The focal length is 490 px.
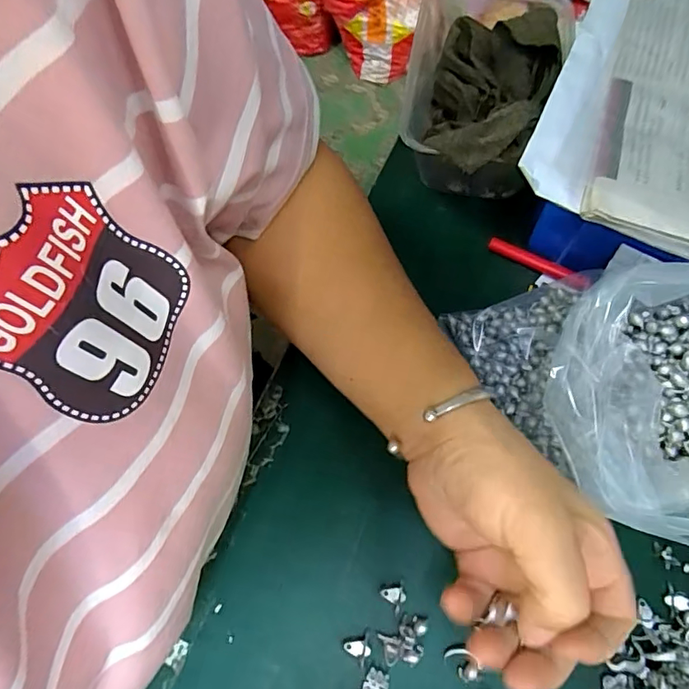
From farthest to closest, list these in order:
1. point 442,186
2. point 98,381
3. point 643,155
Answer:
1. point 442,186
2. point 643,155
3. point 98,381

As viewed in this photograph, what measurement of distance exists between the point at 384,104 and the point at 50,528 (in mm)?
1500

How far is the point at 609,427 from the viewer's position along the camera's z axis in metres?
0.26

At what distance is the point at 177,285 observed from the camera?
0.548 ft

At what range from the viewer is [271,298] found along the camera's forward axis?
0.27m

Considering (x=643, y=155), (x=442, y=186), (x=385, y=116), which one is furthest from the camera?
(x=385, y=116)

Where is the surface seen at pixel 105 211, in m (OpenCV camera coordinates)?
(-0.067, -0.037, 0.142)

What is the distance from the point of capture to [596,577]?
0.643 ft

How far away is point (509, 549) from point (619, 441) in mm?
118

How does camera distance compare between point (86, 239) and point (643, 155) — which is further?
point (643, 155)

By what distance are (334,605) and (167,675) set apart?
92mm

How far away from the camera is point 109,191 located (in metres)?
0.14

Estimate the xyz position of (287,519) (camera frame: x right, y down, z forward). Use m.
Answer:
(-0.033, 0.101, 0.287)

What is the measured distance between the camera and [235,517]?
0.29 m

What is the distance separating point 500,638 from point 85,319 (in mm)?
200

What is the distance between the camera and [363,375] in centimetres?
24.2

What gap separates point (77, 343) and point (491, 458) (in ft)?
0.49

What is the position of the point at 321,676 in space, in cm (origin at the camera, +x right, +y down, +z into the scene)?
(-1.2, 17.1, 25.5)

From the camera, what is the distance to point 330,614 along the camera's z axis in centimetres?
26.6

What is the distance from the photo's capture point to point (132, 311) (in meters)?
0.15

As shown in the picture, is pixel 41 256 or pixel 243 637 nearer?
pixel 41 256

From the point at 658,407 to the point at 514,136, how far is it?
17.0 cm
